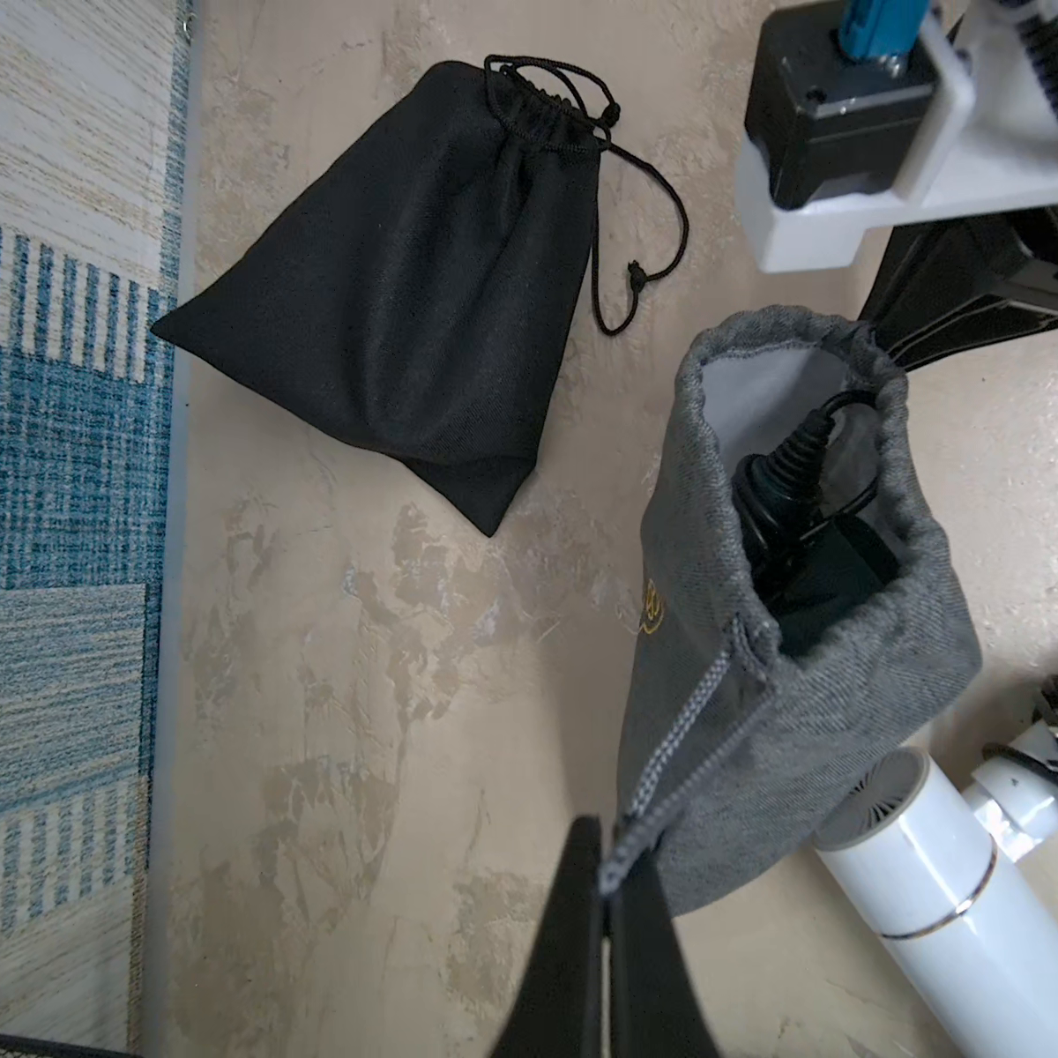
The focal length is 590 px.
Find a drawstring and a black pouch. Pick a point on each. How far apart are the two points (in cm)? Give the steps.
Drawstring: at (604, 145), depth ≈ 31.0 cm
Black pouch: at (387, 314), depth ≈ 29.2 cm
Offset across the image ≈ 13.8 cm
Depth offset = 31.0 − 29.2 = 1.8 cm
Total distance = √(offset across the image² + depth offset²) = √(13.8² + 1.8²) = 13.9 cm
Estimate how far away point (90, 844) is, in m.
0.397
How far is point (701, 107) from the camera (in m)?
0.348
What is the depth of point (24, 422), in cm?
37.1
